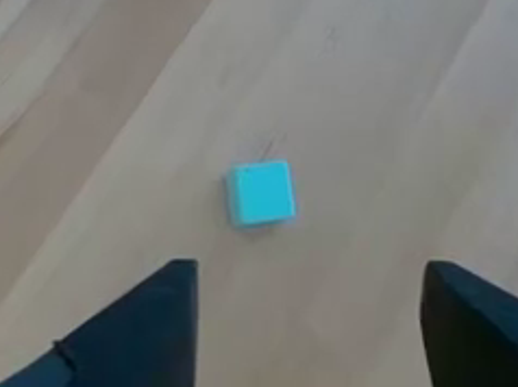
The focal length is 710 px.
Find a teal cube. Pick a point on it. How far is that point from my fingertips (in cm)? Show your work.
Where the fingertips would meet: pixel (307, 303), depth ~ 11.0 cm
Teal cube: pixel (262, 190), depth ~ 37.6 cm
Forward = object depth - fingertip depth = 37.6 - 11.0 = 26.6 cm
Right of the fingertips ~ 0.1 cm
Down from the fingertips ~ -1.4 cm
Distance = sqrt(forward**2 + right**2 + down**2) = sqrt(26.6**2 + 0.1**2 + (-1.4)**2) = 26.6 cm
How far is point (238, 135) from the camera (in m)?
0.404
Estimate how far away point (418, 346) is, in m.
0.407
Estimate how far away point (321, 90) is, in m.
0.417
